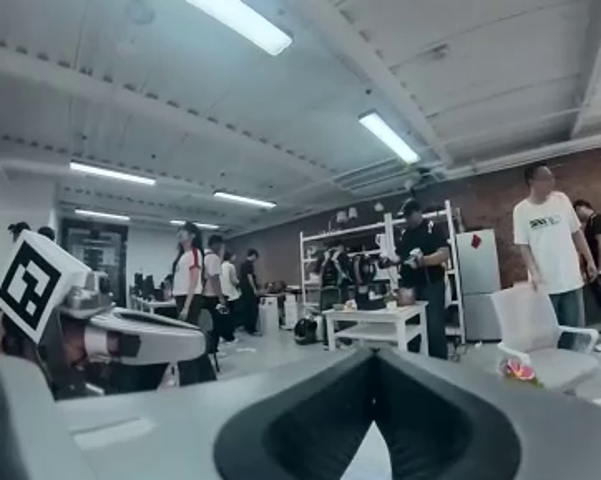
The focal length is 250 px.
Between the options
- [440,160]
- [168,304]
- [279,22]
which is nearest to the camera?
[279,22]

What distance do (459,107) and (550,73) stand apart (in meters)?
1.082

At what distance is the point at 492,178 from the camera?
9.891 feet

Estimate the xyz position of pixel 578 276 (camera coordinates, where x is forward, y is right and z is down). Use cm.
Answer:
(105.7, 192.7, 30.7)

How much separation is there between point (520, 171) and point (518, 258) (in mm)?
1352

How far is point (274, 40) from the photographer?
137.9 cm

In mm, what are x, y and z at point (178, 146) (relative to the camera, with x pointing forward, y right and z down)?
(3476, -1782, -1269)

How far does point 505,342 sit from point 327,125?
2920 mm

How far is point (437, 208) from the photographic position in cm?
318.2

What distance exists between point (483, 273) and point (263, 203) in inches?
161.06

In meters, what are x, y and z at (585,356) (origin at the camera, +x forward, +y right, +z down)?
(0.771, 1.582, 0.751)

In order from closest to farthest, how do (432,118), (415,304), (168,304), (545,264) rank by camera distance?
(545,264) → (415,304) → (432,118) → (168,304)

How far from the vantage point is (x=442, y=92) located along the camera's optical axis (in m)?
2.041

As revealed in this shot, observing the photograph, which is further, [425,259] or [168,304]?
[168,304]

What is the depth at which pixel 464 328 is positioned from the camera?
107.91 inches

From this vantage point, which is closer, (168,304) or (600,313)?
(600,313)

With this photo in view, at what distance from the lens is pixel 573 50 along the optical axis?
3.206 feet

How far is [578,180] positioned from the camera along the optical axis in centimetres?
200.6

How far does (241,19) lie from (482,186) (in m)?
3.773

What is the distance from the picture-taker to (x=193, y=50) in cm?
186.5

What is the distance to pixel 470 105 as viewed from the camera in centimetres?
214.9

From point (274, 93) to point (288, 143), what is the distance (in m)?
1.047

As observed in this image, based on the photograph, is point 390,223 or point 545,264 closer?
point 545,264
